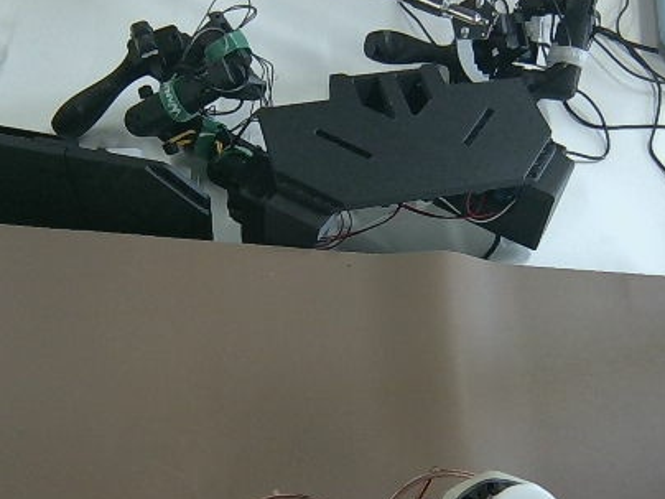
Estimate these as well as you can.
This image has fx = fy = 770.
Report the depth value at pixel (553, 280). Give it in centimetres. approximately 60.6cm
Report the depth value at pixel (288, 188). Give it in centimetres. approximately 60.8cm
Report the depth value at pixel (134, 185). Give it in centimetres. approximately 58.7cm
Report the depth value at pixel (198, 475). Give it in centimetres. approximately 49.5cm
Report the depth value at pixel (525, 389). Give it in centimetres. approximately 55.2cm
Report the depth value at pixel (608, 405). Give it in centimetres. approximately 55.0cm
